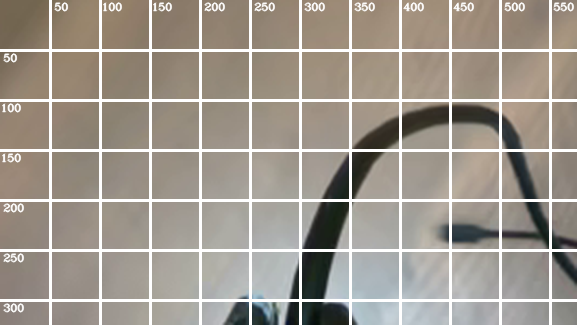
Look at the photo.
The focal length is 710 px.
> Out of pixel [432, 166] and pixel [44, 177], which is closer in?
pixel [432, 166]
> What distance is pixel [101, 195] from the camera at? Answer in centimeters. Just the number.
57.2
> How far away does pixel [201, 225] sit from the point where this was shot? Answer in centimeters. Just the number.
54.3
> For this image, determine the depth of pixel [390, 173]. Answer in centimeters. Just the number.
51.6
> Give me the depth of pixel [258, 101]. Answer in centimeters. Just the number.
55.8
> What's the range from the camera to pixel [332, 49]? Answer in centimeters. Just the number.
55.4
